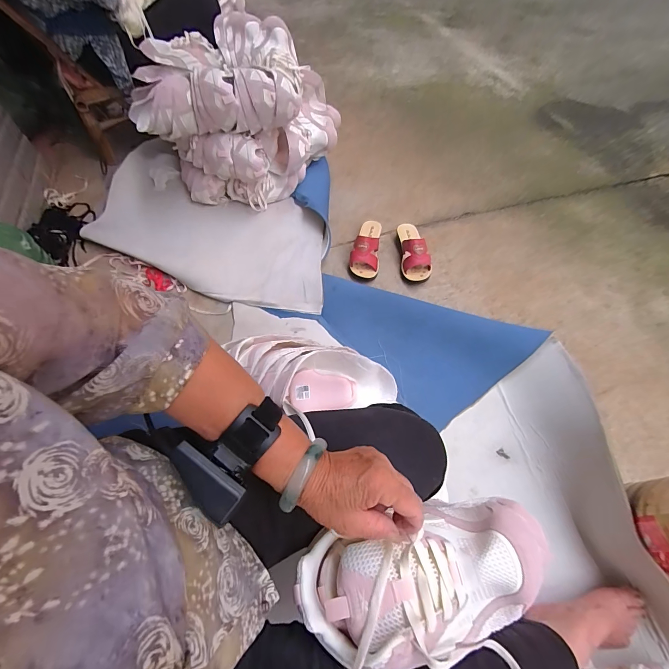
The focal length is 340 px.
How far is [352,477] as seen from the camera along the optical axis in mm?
282

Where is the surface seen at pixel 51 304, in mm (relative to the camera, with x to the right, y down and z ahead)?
(-172, -18, 209)

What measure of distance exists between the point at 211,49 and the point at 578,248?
50.04 inches

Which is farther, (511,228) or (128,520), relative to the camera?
(511,228)

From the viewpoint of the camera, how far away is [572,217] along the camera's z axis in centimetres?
119.4

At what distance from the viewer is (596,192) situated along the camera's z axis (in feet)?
4.25

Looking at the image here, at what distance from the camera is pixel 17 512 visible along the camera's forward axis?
0.15 meters

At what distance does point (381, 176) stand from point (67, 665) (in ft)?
4.46

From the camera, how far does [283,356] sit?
0.57 m

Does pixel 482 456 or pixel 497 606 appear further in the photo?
pixel 482 456

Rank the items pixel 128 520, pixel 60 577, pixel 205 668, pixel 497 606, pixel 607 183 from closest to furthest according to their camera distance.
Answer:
pixel 60 577
pixel 128 520
pixel 205 668
pixel 497 606
pixel 607 183

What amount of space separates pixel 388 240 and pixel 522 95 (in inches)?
53.42

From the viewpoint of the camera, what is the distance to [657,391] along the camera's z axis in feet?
2.79

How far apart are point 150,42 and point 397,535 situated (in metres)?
1.32

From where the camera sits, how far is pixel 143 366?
0.24m

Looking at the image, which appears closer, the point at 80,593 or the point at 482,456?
the point at 80,593

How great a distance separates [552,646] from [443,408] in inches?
16.77

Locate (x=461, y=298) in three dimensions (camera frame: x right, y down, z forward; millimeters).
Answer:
(360, -103, 977)

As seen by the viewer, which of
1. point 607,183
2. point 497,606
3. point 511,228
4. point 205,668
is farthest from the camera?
point 607,183

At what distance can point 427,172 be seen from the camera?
4.150 ft

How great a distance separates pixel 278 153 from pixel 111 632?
46.16 inches

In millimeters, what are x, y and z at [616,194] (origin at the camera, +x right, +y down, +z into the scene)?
(1074, -533, 1307)

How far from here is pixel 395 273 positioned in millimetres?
1016
